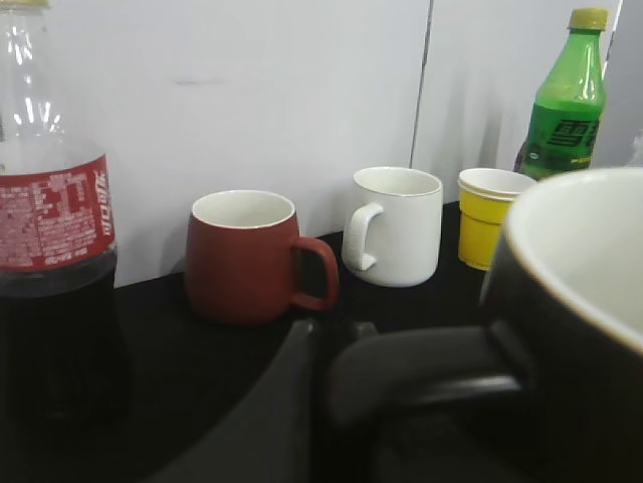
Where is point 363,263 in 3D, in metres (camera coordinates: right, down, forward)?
(0.034, 0.031, 0.407)

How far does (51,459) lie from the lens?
24.3cm

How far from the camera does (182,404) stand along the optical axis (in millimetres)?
282

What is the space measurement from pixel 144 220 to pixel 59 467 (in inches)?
7.76

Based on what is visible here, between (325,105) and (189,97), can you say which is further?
(325,105)

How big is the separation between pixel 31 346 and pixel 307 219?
30.8 cm

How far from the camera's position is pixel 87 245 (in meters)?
0.223

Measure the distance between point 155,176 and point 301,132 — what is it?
14.4cm

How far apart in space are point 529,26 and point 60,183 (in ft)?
2.002

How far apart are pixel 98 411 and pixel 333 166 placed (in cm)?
31.8

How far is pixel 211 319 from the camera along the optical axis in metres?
0.352

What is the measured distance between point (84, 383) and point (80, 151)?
0.377 feet

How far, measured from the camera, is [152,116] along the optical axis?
0.373m

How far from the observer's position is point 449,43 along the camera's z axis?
55.0 cm

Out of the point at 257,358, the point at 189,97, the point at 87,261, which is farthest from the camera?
the point at 189,97

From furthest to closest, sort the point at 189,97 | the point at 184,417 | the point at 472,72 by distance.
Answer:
the point at 472,72 > the point at 189,97 > the point at 184,417

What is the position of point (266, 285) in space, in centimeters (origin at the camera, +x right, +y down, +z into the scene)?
(-3.8, 4.2, 34.4)

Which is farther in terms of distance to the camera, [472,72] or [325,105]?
[472,72]

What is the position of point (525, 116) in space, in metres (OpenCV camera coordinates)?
(0.285, -0.151, 0.693)

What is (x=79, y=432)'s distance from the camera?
253 mm

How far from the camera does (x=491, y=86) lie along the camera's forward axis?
24.45 inches

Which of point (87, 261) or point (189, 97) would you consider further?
point (189, 97)

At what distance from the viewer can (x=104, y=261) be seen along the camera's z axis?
23.6 centimetres
